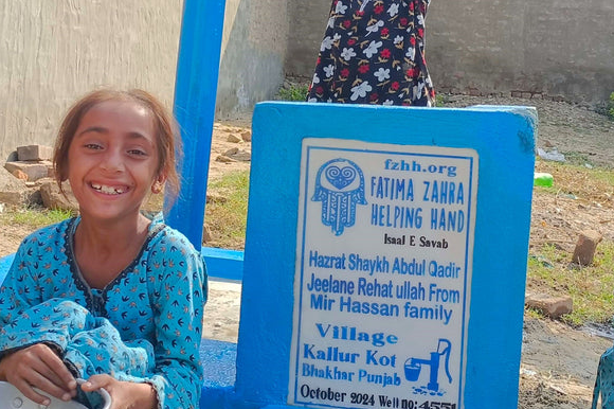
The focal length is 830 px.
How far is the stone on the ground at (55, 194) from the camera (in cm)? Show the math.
Edges: (41, 200), (75, 200)
Real span ~ 19.9 cm
Span in the image = 75 - 41 = 34 px
Depth = focal length * real span / span in the image = 830 * 19.9 / 34 = 485.8 cm
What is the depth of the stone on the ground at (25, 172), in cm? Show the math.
Edges: (4, 167), (51, 170)
Real span ~ 31.5 cm
Span in the image = sqrt((51 - 4)**2 + (170 - 167)**2) = 47 px
Depth = focal length * real span / span in the image = 830 * 31.5 / 47 = 556.3 cm
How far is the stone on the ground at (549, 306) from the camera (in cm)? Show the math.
Edges: (525, 305), (573, 308)
Real span ~ 21.0 cm
Span in the image = sqrt((573 - 525)**2 + (308 - 305)**2) = 48 px
Depth = focal length * real span / span in the image = 830 * 21.0 / 48 = 363.1 cm
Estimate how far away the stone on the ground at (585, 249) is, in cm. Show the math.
Edges: (591, 231), (579, 267)
Real span ~ 20.9 cm
Span in the image = sqrt((591 - 579)**2 + (267 - 231)**2) = 38 px
Depth = focal length * real span / span in the image = 830 * 20.9 / 38 = 456.5 cm
